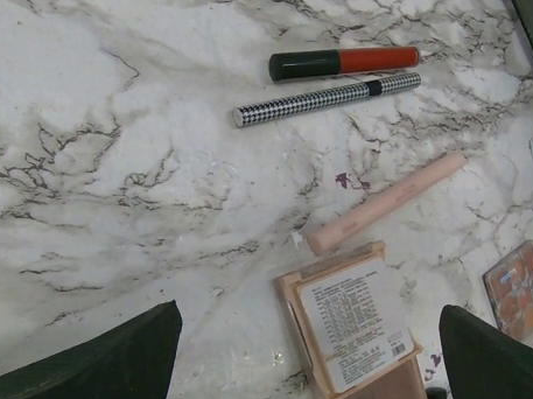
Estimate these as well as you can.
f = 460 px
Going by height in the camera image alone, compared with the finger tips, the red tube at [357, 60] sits higher.
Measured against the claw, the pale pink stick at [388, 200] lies right.
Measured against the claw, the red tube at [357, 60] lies right.
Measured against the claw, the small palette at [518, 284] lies right.
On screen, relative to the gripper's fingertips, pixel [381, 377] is lower.
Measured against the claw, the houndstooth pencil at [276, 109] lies left.
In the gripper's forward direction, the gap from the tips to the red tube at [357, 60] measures 6.7in.
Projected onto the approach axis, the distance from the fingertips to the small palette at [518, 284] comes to 4.9in.
